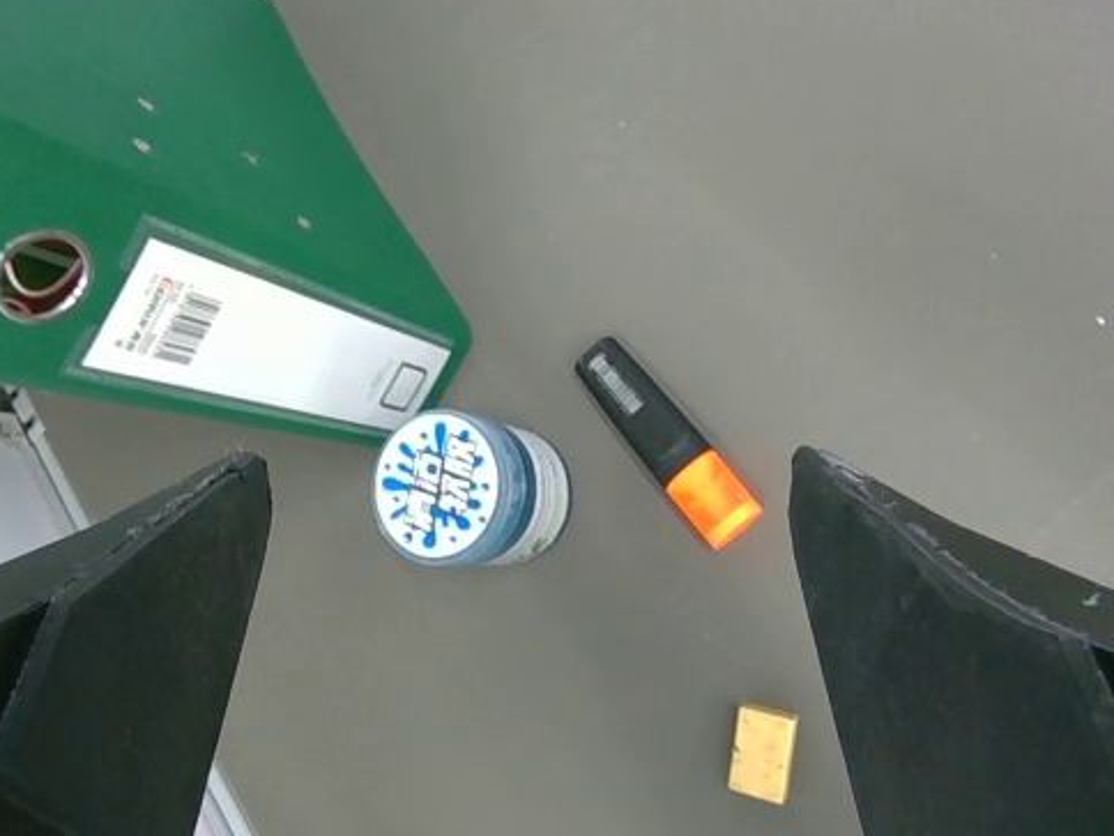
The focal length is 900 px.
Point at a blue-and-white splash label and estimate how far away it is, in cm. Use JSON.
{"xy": [468, 489], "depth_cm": 36.4}
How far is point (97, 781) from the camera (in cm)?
9.3
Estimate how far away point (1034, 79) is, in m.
0.36
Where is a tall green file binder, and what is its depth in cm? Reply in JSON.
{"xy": [47, 104], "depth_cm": 25.8}
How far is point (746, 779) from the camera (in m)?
0.35
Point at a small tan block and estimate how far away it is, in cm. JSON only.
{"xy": [762, 751], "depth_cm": 35.1}
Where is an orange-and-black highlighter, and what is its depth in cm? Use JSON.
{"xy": [668, 445], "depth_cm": 38.7}
